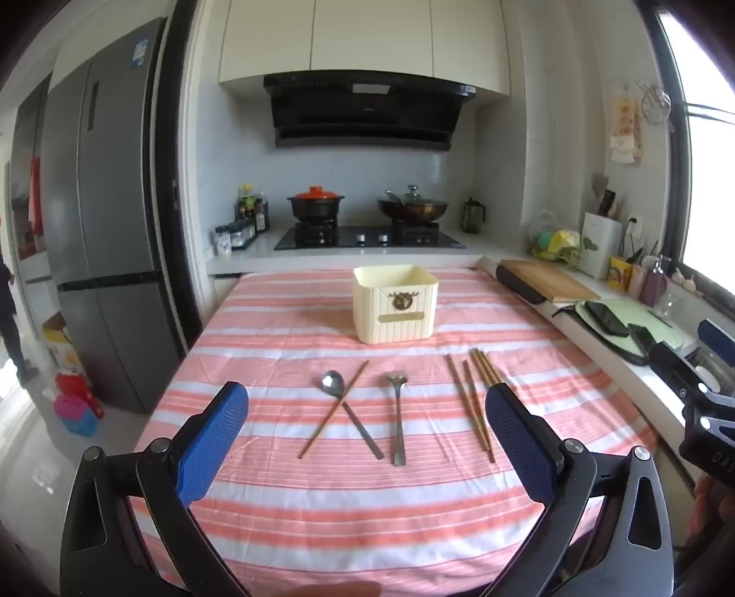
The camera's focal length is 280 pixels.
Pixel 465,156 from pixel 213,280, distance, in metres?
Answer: 1.416 metres
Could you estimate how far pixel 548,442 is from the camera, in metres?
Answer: 0.068 metres
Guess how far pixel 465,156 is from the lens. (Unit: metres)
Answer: 1.372 metres
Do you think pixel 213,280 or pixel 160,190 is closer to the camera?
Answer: pixel 160,190
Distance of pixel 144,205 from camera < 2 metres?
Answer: yes
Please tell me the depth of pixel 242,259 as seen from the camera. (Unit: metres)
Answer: 0.929 metres
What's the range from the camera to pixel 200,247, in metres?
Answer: 0.867 metres
